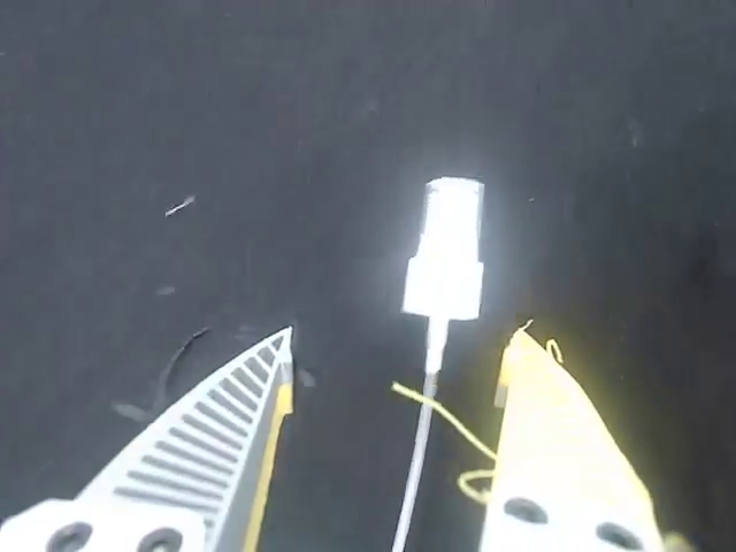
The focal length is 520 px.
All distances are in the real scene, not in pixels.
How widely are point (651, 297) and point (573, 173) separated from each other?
0.046m

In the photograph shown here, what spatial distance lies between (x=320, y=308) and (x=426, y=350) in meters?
0.038

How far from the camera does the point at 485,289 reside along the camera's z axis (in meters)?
0.171

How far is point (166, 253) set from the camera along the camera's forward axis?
0.585ft

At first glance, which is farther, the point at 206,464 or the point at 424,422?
the point at 424,422

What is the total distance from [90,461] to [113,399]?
24 millimetres

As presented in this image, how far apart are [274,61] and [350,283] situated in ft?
0.255

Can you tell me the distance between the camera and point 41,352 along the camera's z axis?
7.25 inches

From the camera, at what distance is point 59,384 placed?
0.184 meters

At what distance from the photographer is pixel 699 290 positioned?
163 millimetres

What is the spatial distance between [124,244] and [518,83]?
0.461ft

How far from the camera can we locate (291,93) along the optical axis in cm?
17.4

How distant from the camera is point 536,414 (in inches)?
3.88

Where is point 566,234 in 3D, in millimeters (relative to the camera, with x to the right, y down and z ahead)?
(68, -11, 167)

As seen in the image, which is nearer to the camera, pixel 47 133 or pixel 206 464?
pixel 206 464

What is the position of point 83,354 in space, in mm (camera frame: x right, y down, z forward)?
(-94, 30, 183)

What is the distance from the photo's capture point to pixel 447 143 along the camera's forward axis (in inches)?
6.68

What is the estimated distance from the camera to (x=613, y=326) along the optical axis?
16.7 cm

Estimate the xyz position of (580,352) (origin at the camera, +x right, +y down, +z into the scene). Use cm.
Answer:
(7.3, 2.7, 16.9)

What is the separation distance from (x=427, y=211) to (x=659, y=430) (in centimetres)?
10.1
